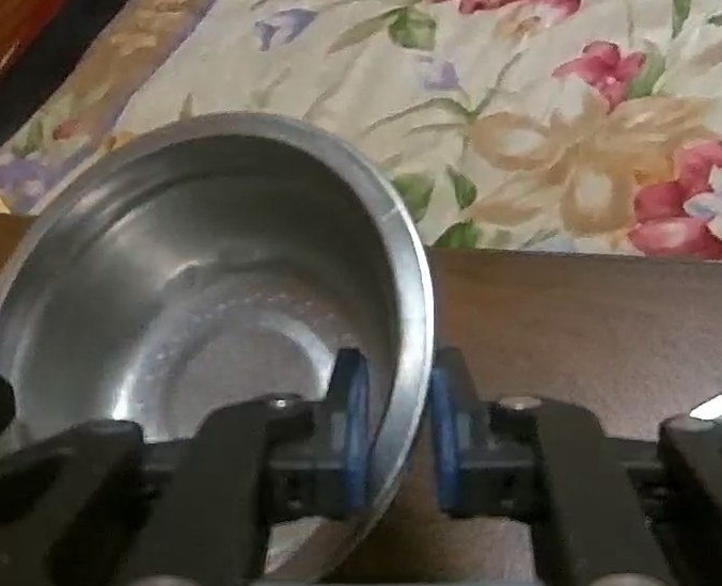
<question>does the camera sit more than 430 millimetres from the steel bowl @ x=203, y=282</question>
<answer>no</answer>
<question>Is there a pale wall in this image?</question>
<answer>no</answer>
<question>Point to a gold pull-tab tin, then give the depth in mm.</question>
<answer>not in frame</answer>
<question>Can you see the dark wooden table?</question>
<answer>yes</answer>
